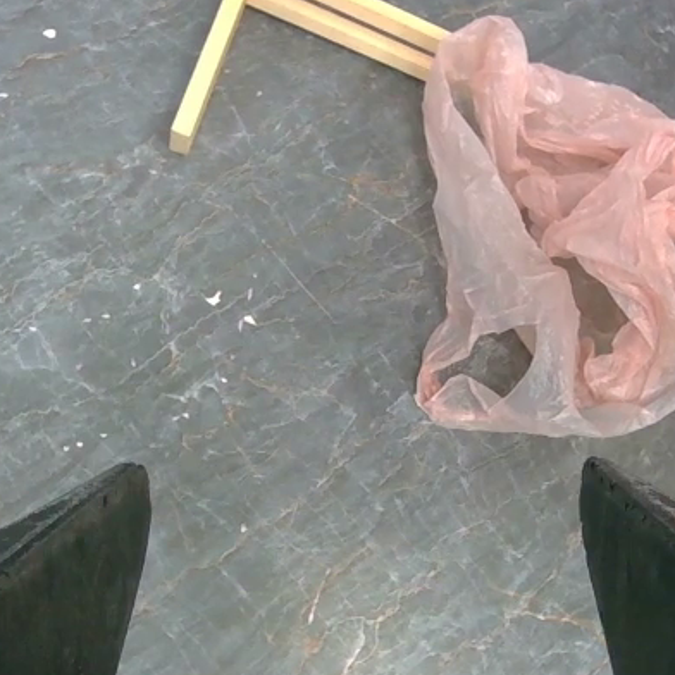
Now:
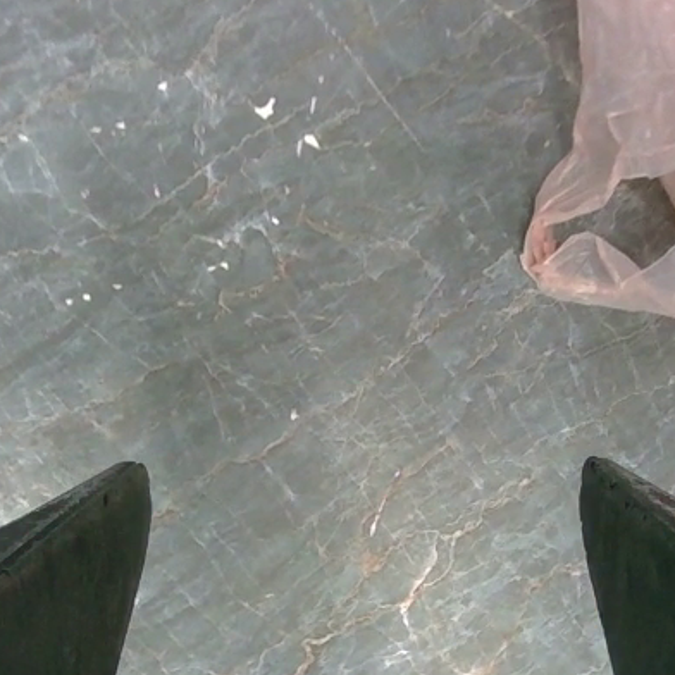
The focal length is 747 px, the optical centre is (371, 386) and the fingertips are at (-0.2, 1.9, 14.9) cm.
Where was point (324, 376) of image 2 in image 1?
[266, 496]
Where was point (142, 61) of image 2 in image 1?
[121, 269]
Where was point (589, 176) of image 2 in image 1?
[459, 334]
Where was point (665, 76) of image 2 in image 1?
[499, 263]
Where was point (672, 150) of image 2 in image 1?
[510, 313]
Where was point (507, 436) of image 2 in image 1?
[414, 537]
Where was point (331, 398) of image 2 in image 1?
[272, 513]
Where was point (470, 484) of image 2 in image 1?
[388, 577]
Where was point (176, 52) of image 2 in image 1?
[147, 262]
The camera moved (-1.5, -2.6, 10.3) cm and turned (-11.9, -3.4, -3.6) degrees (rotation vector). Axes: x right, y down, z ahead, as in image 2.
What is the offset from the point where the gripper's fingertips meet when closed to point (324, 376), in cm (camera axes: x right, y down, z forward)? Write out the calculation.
In image 1: (266, 496)
Lens distortion: small
Corrected for the turn = (266, 496) rotated by (11.9, 3.4, 3.6) degrees = (310, 335)
Shift in y = 335 − 376 = -41 px
Pixels from centre = 335 − 386 = -51 px
Depth = (focal length × move down − pixels from centre × move ahead) / shift = (747 × (-2.6) − (-51) × 10.3) / (-41) = (-1942.2 − (-525.3)) / (-41) = -1416.9 / (-41) = 34.6 cm
Right of the camera = (x − centre x) × depth / focal length = (324 − 371) × 34.6 / 747 = -2.2 cm
Down from the camera = (y − centre y) × depth / focal length = (376 − 386) × 34.6 / 747 = -0.5 cm
From the fingertips = (right, down, depth) − fingertips = (-2.2, -0.5, 34.6) − (-0.2, 1.9, 14.9) = (-2.0, -2.4, 19.7) cm
If I closed now, would that point be between the fingertips? no
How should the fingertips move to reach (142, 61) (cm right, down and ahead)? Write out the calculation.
In image 1: (121, 269)
Lens distortion: small, but the point shifts too little to triangulate reliably
Depth by eye ≈ 32.9 cm
Right of the camera ≈ -10.2 cm
Down from the camera ≈ -14.5 cm
From the fingertips = (right, down, depth) − fingertips = (-10.2, -14.5, 32.9) − (-0.2, 1.9, 14.9) = (-10.0, -16.4, 18.0) cm
If I closed now, would that point be between the fingertips? no
